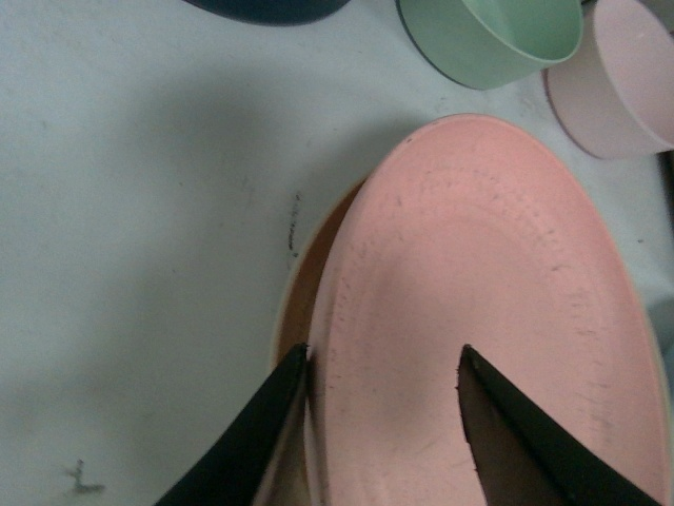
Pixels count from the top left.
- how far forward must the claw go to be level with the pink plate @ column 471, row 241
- 0.092m
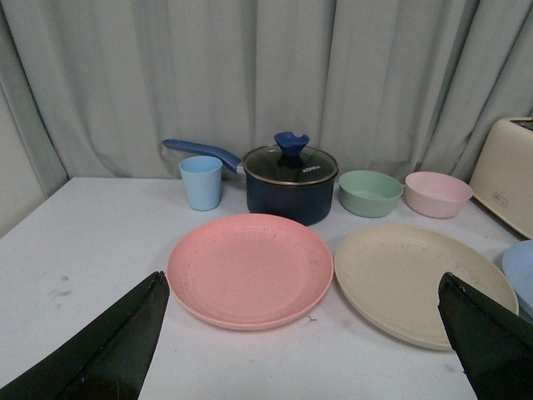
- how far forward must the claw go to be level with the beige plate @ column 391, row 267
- 0.296m
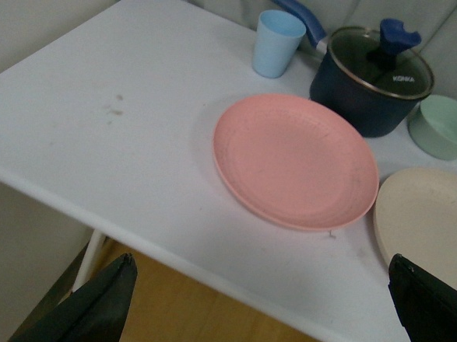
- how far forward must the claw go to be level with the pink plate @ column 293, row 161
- 0.316m
